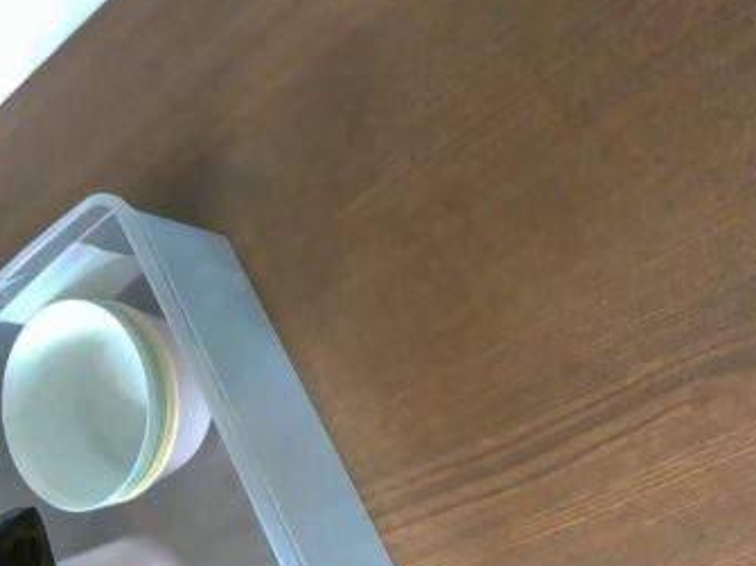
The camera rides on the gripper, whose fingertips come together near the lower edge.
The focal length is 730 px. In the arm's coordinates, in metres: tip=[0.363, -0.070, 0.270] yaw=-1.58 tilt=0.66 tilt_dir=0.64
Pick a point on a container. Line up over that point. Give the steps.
Container: pixel (242, 553)
Spot straight below the gripper: (658, 397)
Gap right in the image ~ -0.245 m
Gap up in the image ~ -0.105 m
Image right, in the arm's axes = (cos(yaw), sin(yaw)) = (cos(-1.58), sin(-1.58)) = (-0.009, -1.000)
Image up, in the arm's axes = (-sin(yaw), cos(yaw)) = (1.000, -0.009)
Move = gap right * image right + gap up * image up = -0.245 * (-0.009, -1.000) + (-0.105) * (1.000, -0.009) = (-0.103, 0.246) m
New position = tip + move = (0.363, -0.070) + (-0.103, 0.246) = (0.260, 0.176) m
Length of the move = sqrt((-0.103)**2 + 0.246**2) = 0.267 m
Already lined up (within 0.02 m)? 0.267 >= 0.02, so no
